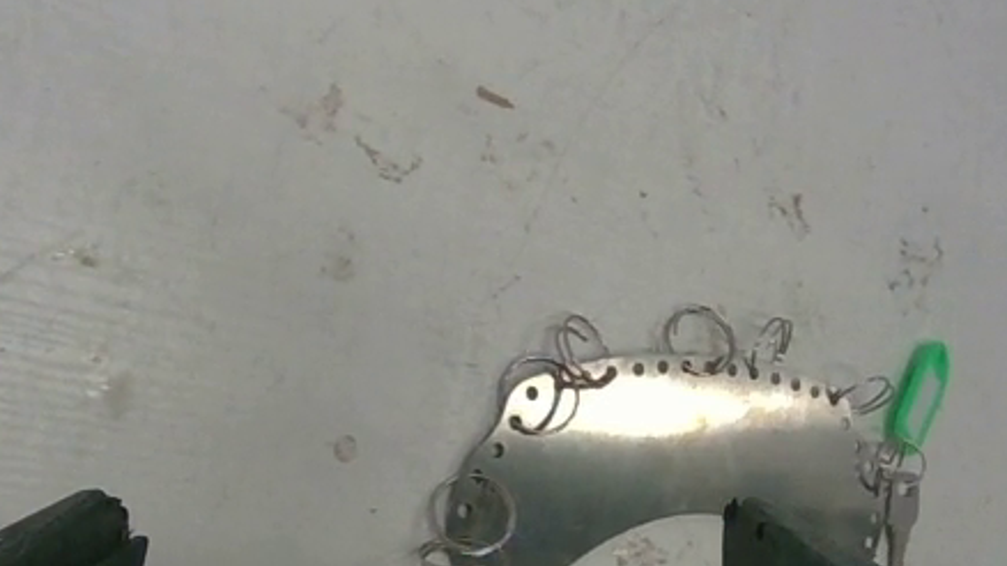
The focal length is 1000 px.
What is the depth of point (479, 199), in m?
0.28
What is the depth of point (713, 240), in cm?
32.5
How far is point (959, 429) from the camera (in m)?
0.39
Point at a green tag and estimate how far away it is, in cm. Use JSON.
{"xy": [925, 376], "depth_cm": 37.6}
